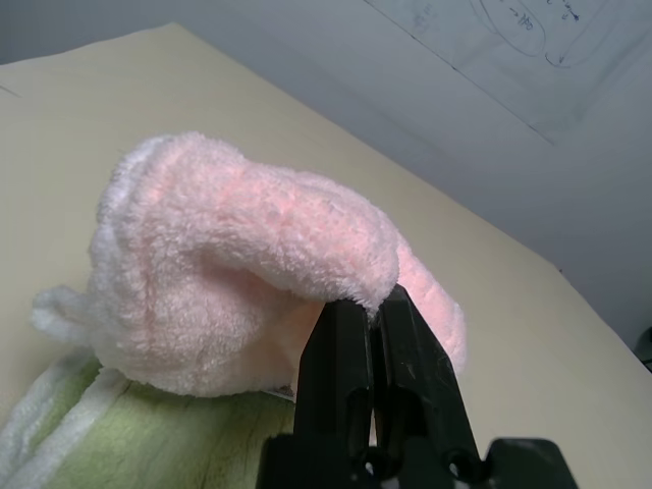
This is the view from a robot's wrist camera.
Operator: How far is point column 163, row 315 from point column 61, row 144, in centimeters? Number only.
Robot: 27.7
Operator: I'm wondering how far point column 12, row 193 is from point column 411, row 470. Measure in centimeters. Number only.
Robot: 28.6
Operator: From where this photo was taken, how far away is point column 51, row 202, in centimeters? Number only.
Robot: 25.8
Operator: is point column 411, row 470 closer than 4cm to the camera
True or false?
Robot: false
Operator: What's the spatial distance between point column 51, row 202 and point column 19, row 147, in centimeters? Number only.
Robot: 6.2
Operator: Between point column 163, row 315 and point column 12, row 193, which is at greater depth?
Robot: point column 12, row 193
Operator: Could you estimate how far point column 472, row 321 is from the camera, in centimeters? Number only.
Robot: 51.2
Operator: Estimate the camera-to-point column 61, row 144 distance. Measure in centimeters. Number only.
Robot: 31.0
